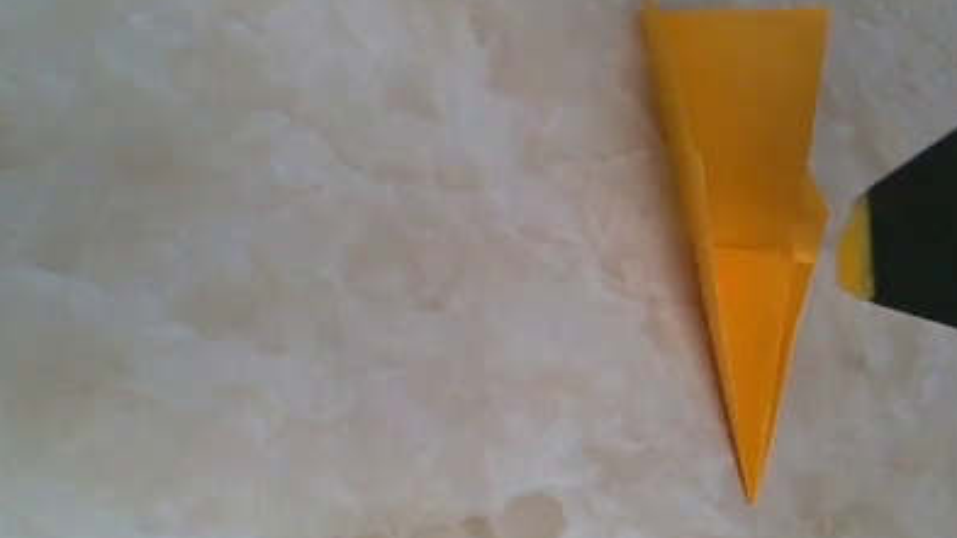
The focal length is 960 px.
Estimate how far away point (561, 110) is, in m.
0.368
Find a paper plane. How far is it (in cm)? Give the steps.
Location: (748, 230)
Edges: (730, 429), (735, 10)
Size in pixels = sqrt((735 - 730)^2 + (429 - 10)^2) = 419 px
Physical size: about 16.9 cm
Distance = focal length * physical size / size in pixels = 960 * 16.9 / 419 = 38.7 cm
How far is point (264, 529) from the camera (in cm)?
24.6
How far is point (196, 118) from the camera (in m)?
0.272
